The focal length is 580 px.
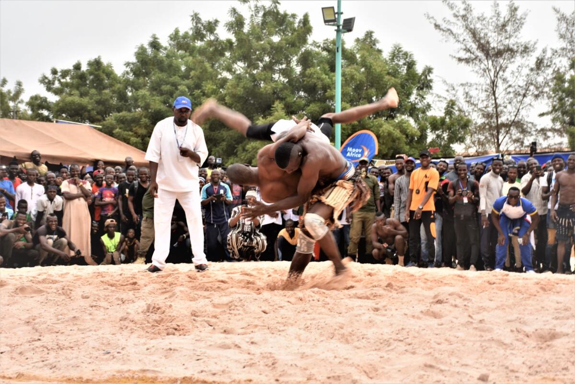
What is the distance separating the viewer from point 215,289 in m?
5.12

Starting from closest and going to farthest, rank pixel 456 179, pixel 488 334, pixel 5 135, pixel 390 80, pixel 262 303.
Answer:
pixel 488 334, pixel 262 303, pixel 456 179, pixel 5 135, pixel 390 80

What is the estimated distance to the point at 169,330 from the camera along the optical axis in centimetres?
374

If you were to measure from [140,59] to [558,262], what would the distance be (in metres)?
21.6

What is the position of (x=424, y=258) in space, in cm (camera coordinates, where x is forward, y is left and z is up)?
(848, -199, -96)

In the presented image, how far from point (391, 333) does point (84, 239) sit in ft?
21.4

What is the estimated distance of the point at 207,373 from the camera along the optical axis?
2918 mm

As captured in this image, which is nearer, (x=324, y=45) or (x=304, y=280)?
(x=304, y=280)

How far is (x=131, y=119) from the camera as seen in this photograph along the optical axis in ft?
75.8

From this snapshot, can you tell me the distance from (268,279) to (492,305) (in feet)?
7.41

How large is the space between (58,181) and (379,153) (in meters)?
11.5

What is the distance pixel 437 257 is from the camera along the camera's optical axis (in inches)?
328

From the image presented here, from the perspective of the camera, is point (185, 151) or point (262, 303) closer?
point (262, 303)

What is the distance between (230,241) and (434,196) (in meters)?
3.10

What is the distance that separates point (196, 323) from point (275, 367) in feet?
3.45

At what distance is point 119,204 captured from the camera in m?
9.11

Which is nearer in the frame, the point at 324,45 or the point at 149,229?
the point at 149,229

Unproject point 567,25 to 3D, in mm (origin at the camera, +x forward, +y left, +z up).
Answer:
(17375, -8314, 4937)

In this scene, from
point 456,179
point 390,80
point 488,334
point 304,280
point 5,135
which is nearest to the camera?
point 488,334

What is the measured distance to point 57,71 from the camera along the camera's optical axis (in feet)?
91.2

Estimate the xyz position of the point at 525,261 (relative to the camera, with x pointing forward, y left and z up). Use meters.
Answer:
(7.54, -3.08, -0.89)

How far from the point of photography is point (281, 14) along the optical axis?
20375mm

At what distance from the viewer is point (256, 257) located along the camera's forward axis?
899cm
